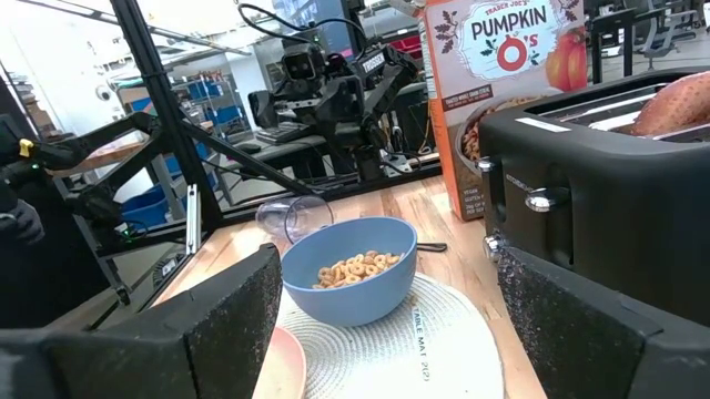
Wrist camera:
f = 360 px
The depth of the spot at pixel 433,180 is 758 mm.
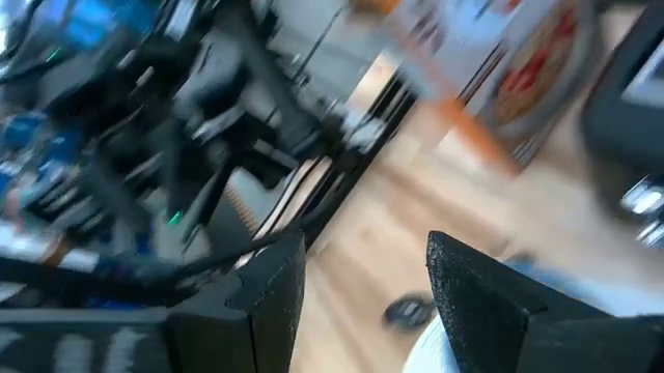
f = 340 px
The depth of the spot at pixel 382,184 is 606 mm.
